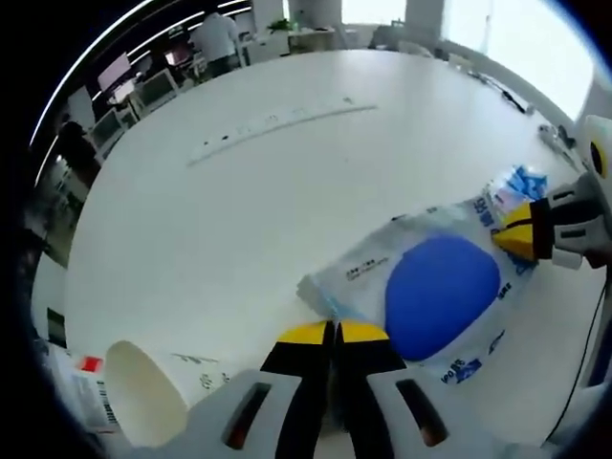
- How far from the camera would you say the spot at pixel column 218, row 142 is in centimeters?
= 23.7
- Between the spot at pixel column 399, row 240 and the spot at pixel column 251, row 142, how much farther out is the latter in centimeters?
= 8.5
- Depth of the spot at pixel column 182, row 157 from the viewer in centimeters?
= 23.3
